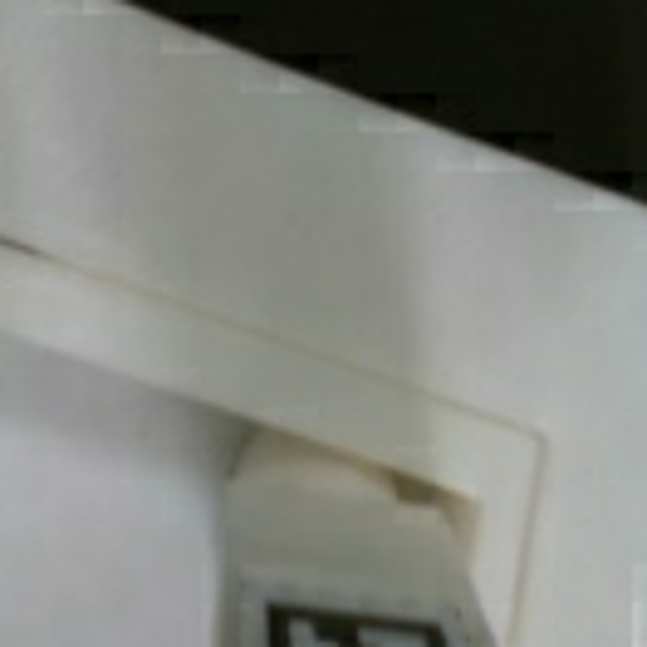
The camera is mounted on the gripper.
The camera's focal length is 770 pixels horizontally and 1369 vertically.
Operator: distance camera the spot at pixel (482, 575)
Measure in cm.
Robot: Its depth is about 11.3 centimeters.
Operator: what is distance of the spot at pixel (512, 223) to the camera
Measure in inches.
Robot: Approximately 4.3 inches.
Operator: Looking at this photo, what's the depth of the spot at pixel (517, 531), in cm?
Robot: Roughly 11.3 centimeters.
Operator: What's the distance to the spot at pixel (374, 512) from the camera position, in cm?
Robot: 11.2 centimeters, roughly.
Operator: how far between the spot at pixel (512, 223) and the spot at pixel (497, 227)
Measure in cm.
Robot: My estimate is 0.2 centimeters.
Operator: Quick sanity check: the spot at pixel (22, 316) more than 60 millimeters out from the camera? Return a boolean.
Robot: True
